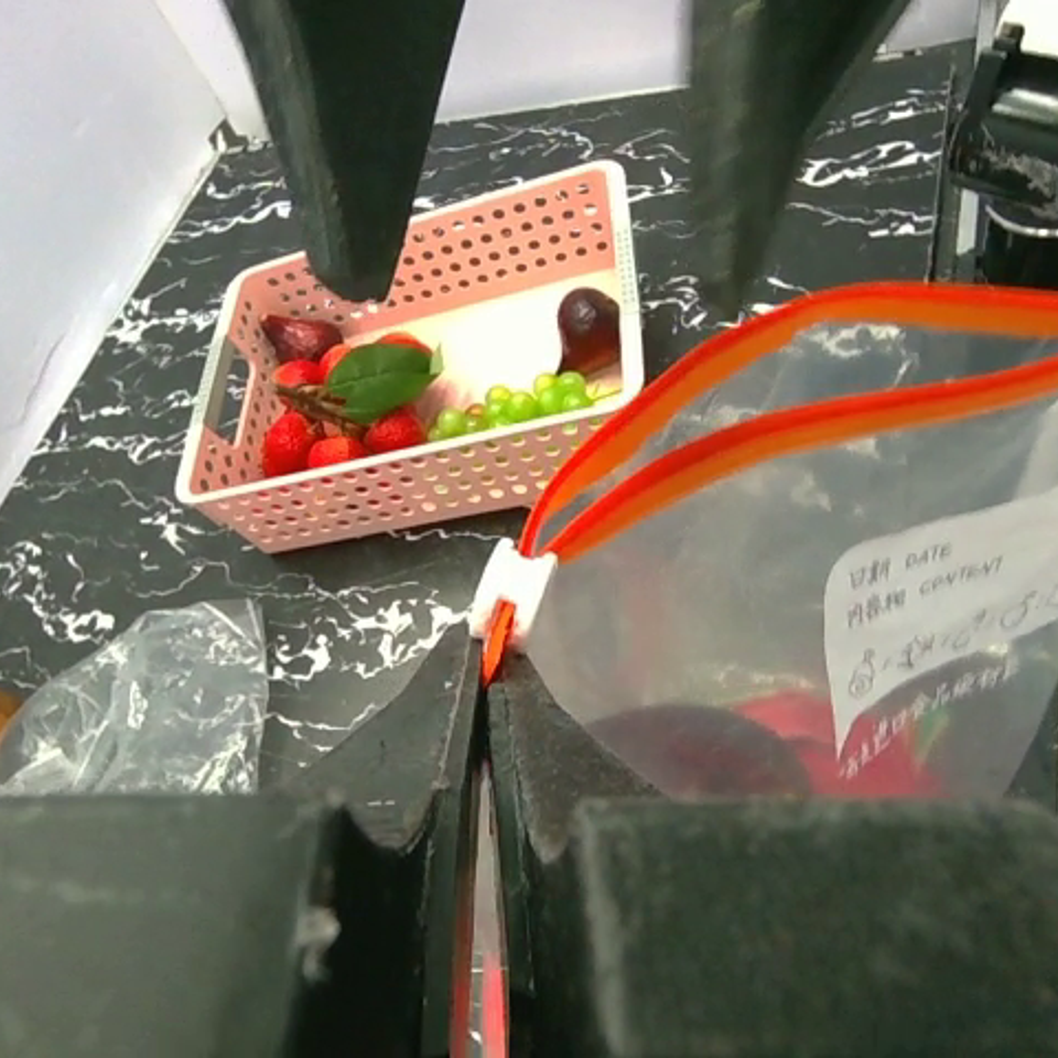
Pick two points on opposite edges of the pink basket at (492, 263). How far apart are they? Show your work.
Actual size ≈ 29.4 cm
Edge pixels: (185, 444), (638, 311)
Size in pixels = sqrt((638 - 185)^2 + (444 - 311)^2) = 472 px
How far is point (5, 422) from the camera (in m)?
0.76
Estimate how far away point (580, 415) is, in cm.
45.0
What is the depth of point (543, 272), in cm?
61.9
